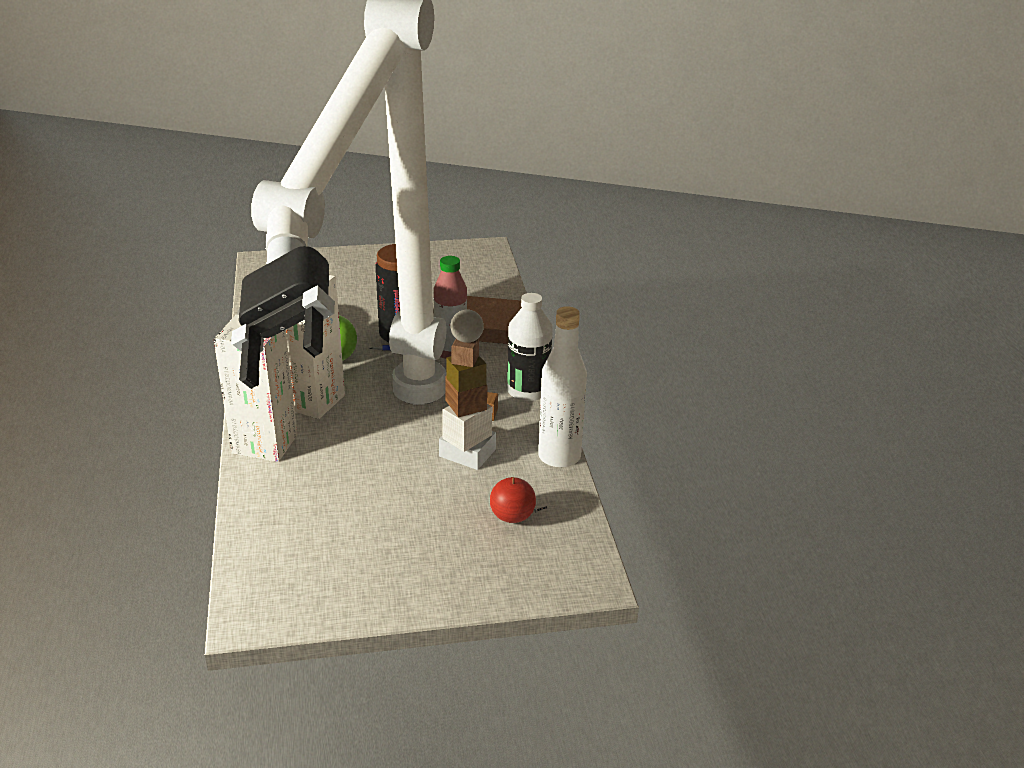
Check whether the distance from the camera to the ball at pixel (467,326) exceeds 3 meters.
Nope
How far away does the bottle at pixel (563,395) sit from the point where this was shot? In meters, please.
The camera is 1.45 meters from the bottle at pixel (563,395).
Find the depth of the box at pixel (261,406). In meters, please.
Estimated at 1.46 meters.
